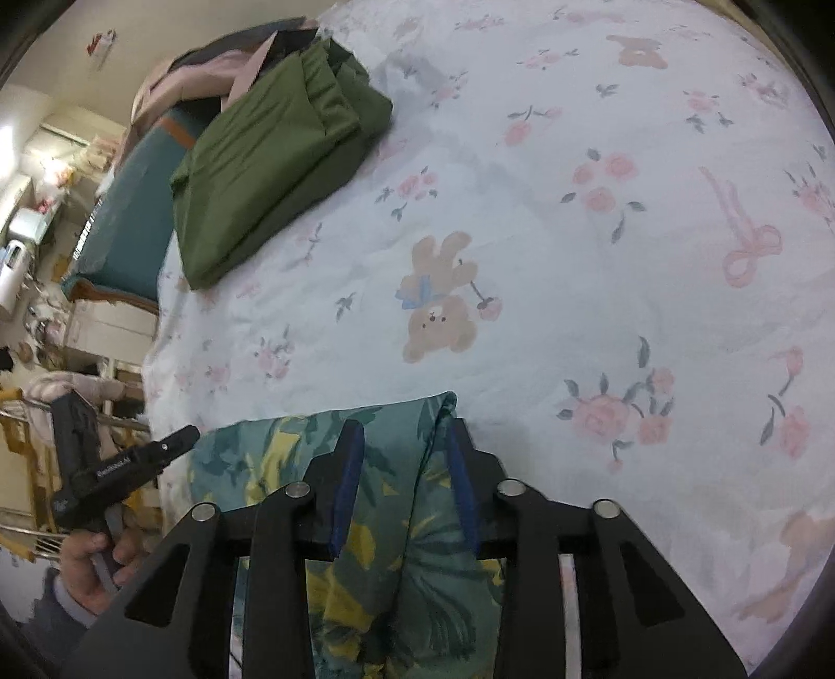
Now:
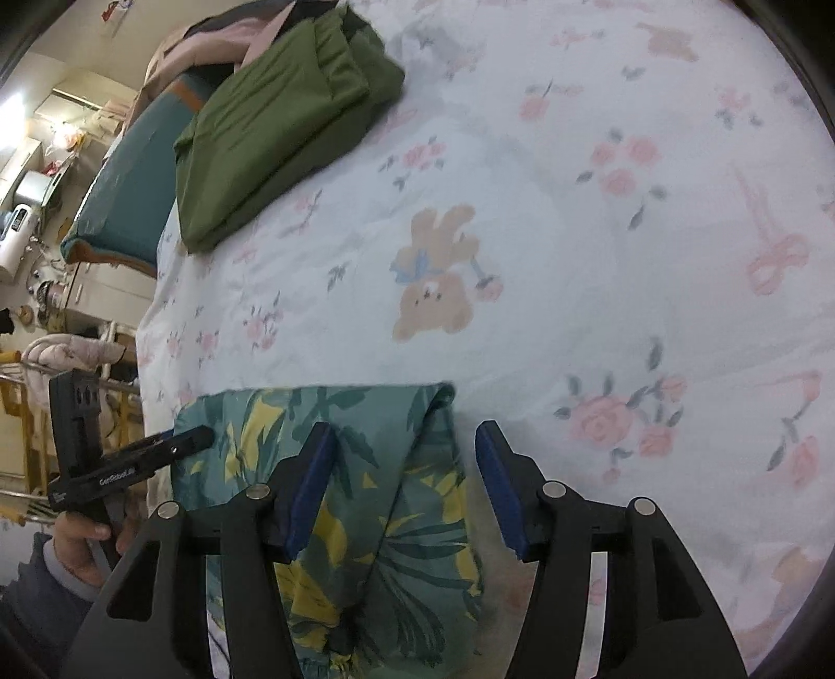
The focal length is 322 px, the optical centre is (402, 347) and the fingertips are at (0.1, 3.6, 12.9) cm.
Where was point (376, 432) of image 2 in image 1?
[389, 444]
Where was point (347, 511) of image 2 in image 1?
[372, 517]
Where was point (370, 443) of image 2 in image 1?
[385, 455]
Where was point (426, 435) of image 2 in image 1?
[437, 442]
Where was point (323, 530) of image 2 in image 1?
[353, 535]
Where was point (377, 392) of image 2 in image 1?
[387, 409]
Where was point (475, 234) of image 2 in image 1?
[472, 258]
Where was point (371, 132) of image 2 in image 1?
[364, 164]
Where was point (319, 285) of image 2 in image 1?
[328, 315]
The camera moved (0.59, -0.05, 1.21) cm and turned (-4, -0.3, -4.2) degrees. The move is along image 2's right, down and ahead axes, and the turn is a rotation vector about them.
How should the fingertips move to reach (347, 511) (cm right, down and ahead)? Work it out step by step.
Same point in image 1: (372, 517)
Lens distortion: too large to triangulate
Depth by eye ≈ 11.7 cm
Right of the camera ≈ -2.3 cm
Down from the camera ≈ 6.6 cm
From the fingertips = (right, down, depth) − fingertips = (-2.3, 6.6, 11.7) − (0.1, 3.6, 12.9) = (-2.4, 3.0, -1.2) cm
Would the fingertips close on that exact spot? no
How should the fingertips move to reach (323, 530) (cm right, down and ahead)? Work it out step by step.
Same point in image 1: (353, 535)
Lens distortion: too large to triangulate
Depth by eye ≈ 11.5 cm
Right of the camera ≈ -3.3 cm
Down from the camera ≈ 7.6 cm
From the fingertips = (right, down, depth) − fingertips = (-3.3, 7.6, 11.5) − (0.1, 3.6, 12.9) = (-3.4, 4.0, -1.4) cm
Would the fingertips close on that exact spot? no
